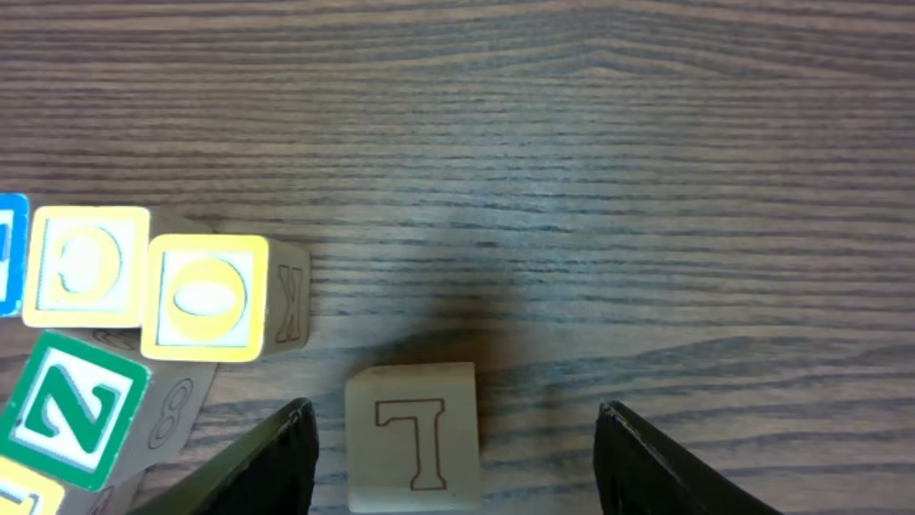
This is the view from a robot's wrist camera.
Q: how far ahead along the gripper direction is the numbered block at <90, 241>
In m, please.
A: 0.031 m
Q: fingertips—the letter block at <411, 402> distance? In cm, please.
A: 1.5 cm
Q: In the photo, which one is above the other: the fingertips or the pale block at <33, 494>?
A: the fingertips
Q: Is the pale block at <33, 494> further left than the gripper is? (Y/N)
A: Y
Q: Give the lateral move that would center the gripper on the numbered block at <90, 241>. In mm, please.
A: left by 88 mm
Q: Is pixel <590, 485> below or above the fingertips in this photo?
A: below
